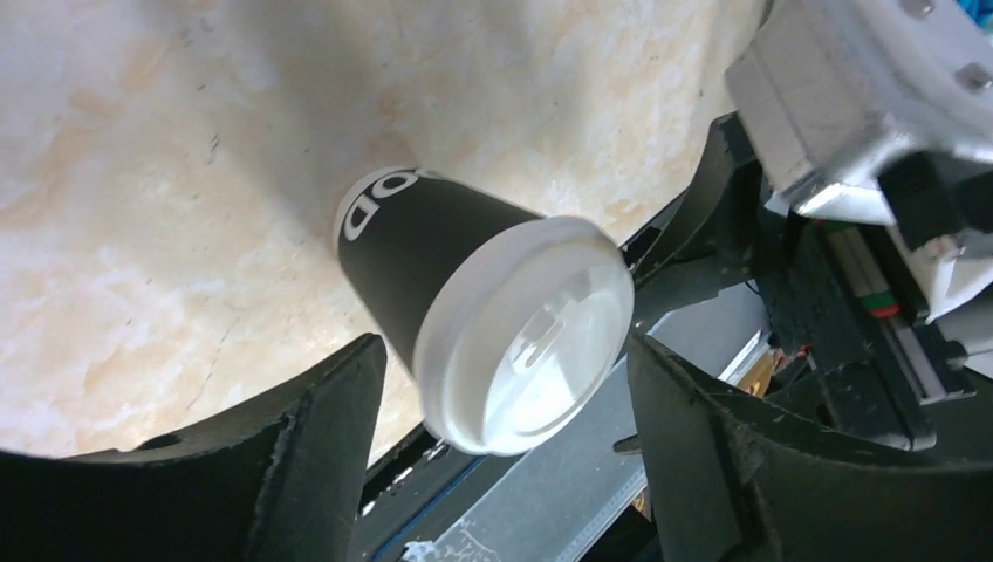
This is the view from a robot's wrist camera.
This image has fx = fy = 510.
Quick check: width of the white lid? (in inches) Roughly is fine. 3 inches.
